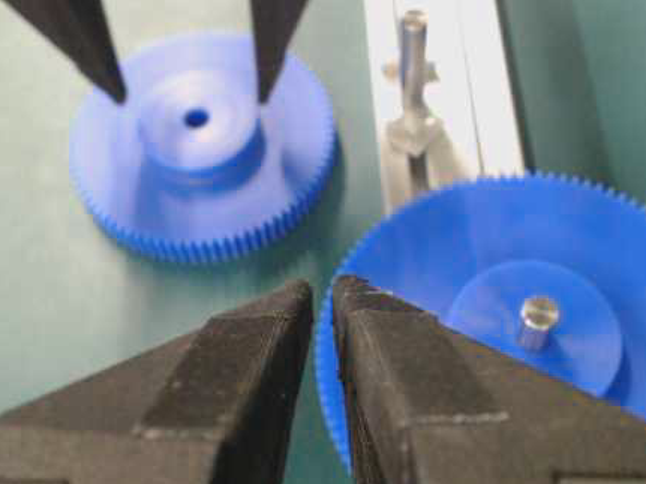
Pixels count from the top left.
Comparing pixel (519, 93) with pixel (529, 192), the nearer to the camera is pixel (529, 192).
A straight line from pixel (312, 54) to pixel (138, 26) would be 3.7 inches long.
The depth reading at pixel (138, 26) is 20.0 inches.
